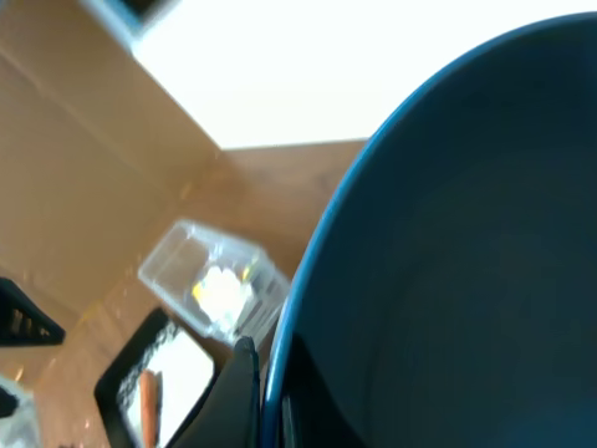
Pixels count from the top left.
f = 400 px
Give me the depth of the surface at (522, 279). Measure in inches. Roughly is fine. It's roughly 6in from the lens.
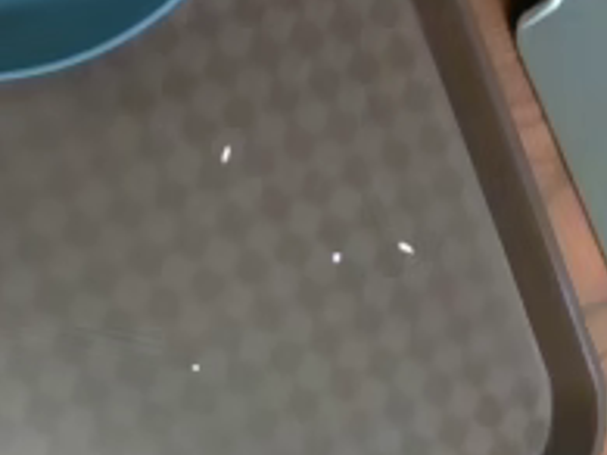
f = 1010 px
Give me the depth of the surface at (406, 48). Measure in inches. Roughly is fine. It's roughly 16in from the lens.
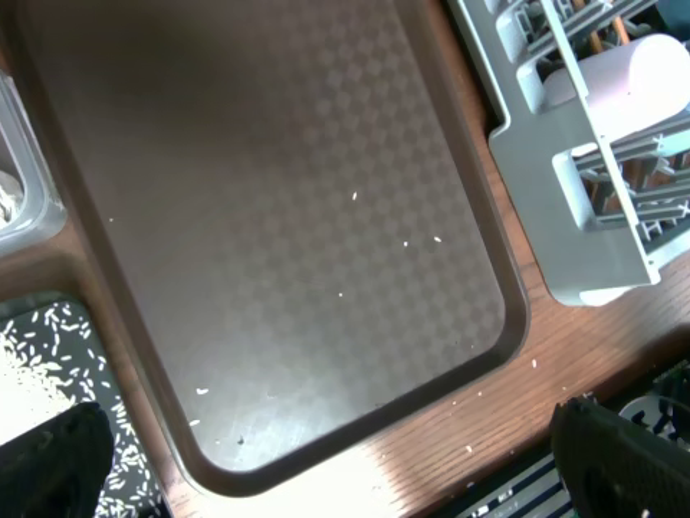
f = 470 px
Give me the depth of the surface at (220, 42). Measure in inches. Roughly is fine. It's roughly 13in from the lens.
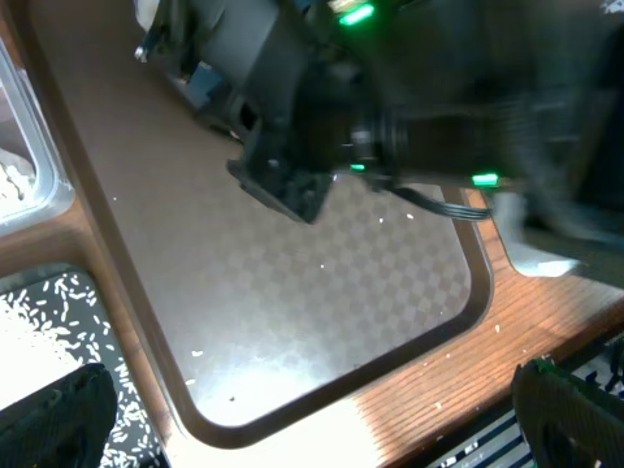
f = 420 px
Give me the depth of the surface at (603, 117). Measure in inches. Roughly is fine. It's roughly 5in from the lens.
